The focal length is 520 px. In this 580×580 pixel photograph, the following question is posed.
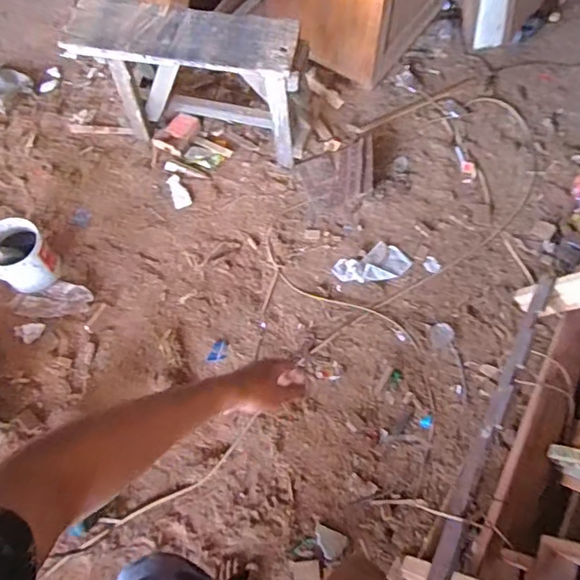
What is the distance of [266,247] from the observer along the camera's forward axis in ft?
6.190

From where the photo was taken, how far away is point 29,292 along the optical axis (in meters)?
1.713

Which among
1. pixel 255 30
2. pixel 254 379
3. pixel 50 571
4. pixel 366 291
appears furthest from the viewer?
pixel 366 291

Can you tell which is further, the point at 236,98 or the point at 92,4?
the point at 236,98

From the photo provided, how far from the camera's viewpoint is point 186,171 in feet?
6.453

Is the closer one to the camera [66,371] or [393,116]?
[66,371]

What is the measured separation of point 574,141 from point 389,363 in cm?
131.2

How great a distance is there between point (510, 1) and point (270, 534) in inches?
91.10

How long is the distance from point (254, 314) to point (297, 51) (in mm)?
856

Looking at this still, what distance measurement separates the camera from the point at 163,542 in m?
1.426

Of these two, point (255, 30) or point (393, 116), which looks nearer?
point (255, 30)

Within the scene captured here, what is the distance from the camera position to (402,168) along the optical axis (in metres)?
2.087

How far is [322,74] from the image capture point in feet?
7.255

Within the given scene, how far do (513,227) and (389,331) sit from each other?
680mm

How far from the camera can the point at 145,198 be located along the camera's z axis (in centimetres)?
197.4

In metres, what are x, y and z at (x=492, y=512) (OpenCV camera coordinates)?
(0.563, 0.620, 1.436)

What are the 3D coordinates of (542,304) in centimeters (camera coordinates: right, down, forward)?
(80.0, 4.7, 163.6)

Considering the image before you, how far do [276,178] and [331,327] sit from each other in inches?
24.93

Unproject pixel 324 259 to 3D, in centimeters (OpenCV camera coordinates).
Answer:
(12.5, -11.0, 188.6)

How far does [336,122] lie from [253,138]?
13.94 inches

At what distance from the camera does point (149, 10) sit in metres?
1.705

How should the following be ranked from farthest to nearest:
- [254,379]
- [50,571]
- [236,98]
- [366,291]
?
[236,98] > [366,291] > [50,571] > [254,379]

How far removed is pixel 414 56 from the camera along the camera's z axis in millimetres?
2307
